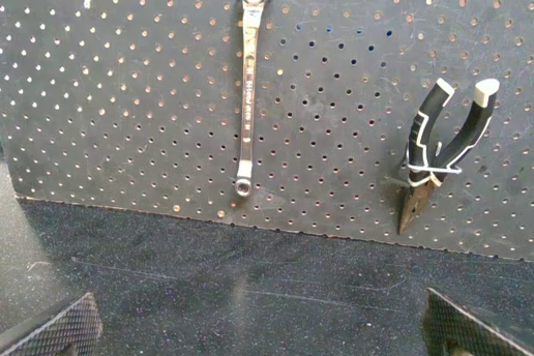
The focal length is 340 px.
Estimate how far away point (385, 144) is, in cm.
32.3
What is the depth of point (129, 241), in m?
0.353
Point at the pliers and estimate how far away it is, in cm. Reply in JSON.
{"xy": [435, 160], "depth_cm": 29.6}
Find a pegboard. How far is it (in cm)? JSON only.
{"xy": [115, 71], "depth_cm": 33.2}
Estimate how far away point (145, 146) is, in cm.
36.1
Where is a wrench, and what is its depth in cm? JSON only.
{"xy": [250, 30], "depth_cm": 28.2}
